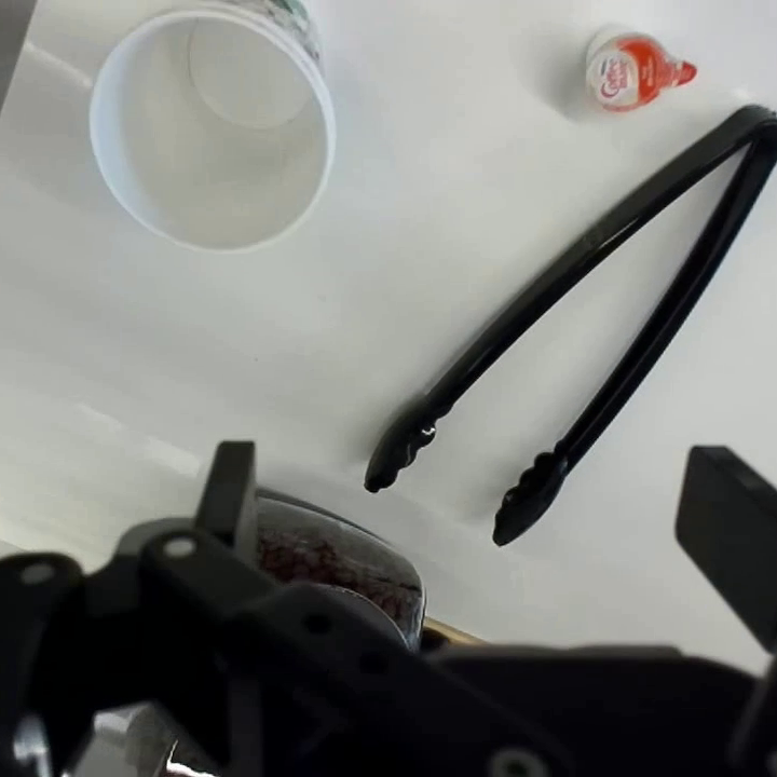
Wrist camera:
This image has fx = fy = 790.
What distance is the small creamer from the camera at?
34.9 cm or so.

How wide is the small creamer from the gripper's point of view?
I'd say 3.7 cm.

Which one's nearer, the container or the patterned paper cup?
Pretty sure it's the patterned paper cup.

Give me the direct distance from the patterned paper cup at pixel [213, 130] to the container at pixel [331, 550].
About 26.6 cm apart.

